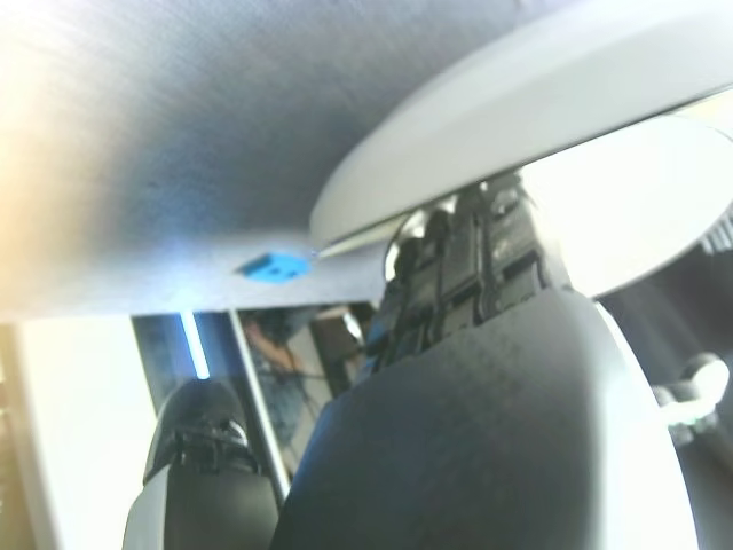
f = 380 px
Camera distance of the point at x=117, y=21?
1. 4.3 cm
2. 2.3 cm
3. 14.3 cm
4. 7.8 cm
4. 7.8 cm
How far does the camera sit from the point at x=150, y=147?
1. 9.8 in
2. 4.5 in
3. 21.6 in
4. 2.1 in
2. 4.5 in
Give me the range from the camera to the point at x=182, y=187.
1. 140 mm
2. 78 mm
1. 140 mm
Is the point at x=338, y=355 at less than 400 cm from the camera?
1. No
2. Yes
2. Yes
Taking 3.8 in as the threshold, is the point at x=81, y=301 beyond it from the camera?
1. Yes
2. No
1. Yes
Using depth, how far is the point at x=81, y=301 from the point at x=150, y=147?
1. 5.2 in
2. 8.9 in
1. 5.2 in
